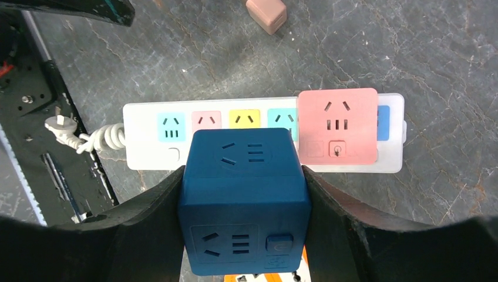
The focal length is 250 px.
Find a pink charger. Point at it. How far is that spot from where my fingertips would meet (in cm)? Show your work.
Where the fingertips would meet: at (245, 170), depth ≈ 15.0 cm
Pink charger: at (336, 111), depth ≈ 19.5 cm
Ahead = object depth − fingertip depth = 19.5 − 15.0 = 4.5 cm
Right of the fingertips ≈ 7.0 cm
Down from the fingertips ≈ -4.0 cm
Distance = √(ahead² + right² + down²) = √(4.5² + 7.0² + (-4.0)²) = 9.2 cm
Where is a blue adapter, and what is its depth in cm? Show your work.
Pixel: (244, 205)
Opposite edges: (179, 203), (309, 198)
Size in the image = √((309 − 179)² + (203 − 198)²) = 130 px
Real size ≈ 5.5 cm
Depth = focal length × real size / size in the image = 250 × 5.5 / 130 = 10.6 cm
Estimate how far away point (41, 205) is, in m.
0.36
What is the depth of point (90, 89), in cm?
33.1
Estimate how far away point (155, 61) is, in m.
0.31
